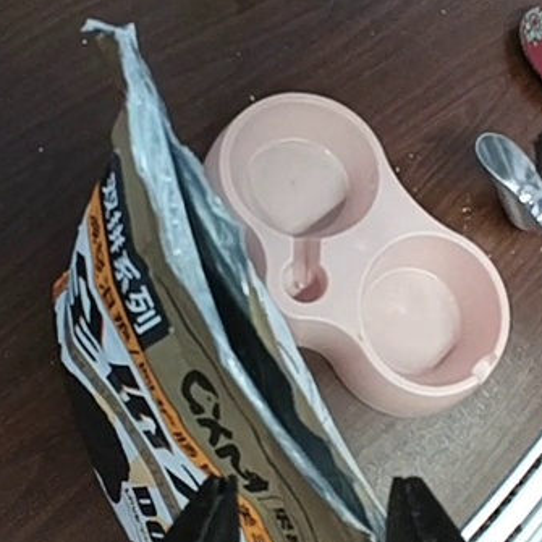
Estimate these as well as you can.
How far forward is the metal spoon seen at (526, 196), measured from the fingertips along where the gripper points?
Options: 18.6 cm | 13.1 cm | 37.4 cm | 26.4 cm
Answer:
37.4 cm
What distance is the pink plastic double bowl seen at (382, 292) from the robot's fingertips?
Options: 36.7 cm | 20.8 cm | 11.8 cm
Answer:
36.7 cm
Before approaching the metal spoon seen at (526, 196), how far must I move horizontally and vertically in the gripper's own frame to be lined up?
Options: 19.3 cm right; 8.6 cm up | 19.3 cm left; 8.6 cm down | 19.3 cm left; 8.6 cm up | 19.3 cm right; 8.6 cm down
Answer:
19.3 cm right; 8.6 cm down
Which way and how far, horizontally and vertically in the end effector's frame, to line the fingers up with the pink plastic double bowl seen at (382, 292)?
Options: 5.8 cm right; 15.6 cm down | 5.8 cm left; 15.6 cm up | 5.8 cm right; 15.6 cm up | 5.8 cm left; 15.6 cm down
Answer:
5.8 cm right; 15.6 cm down
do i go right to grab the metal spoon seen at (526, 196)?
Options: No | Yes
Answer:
Yes
